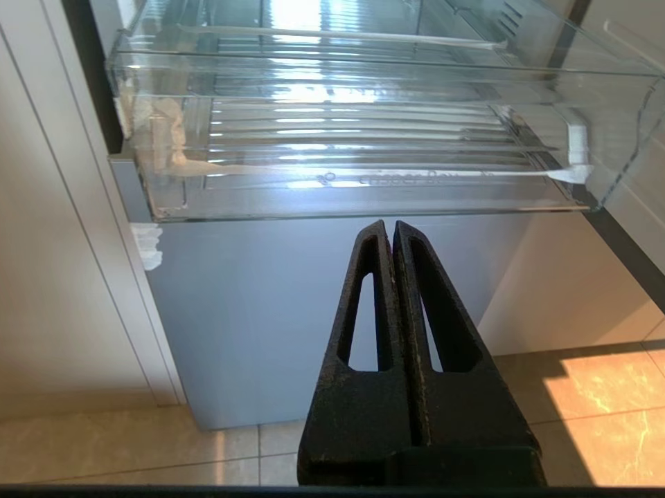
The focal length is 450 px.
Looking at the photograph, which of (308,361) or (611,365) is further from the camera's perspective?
(611,365)

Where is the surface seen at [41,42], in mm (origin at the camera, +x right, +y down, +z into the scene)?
(-324, -231, 512)

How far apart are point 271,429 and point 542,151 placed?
0.909 meters

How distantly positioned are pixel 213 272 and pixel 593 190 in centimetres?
52.1

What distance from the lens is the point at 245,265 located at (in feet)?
2.264

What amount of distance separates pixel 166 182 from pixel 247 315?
408mm

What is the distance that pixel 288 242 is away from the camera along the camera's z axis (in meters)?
0.668

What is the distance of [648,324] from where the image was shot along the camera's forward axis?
45.51 inches

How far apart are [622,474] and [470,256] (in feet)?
2.604

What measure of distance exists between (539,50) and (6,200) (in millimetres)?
748

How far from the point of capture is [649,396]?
121.2 centimetres

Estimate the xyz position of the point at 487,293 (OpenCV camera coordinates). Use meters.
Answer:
(0.289, 0.083, 0.828)

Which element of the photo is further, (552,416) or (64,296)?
(552,416)

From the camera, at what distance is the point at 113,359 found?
94.8 centimetres

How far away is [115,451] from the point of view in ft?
3.410

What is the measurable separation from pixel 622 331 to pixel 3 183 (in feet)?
4.500

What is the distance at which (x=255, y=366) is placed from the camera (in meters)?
0.899

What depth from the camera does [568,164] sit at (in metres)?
0.468

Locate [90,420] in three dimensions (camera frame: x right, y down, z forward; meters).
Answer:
(-0.575, 0.407, 1.084)

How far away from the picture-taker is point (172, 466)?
40.40 inches
